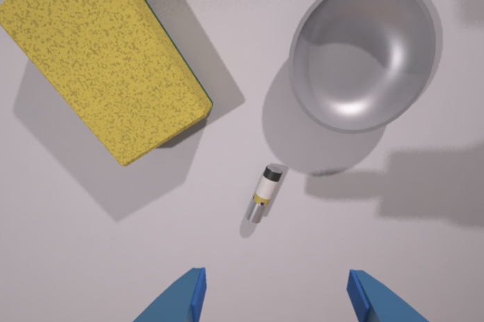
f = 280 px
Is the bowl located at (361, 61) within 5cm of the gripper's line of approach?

Nope.

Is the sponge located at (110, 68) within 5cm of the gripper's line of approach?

Nope.

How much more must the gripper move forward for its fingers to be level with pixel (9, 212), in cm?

9.9cm.

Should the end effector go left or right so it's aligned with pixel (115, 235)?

Left.

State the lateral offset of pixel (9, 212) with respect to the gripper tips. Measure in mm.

Left by 225mm.

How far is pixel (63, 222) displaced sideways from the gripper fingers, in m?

Left by 0.181m.

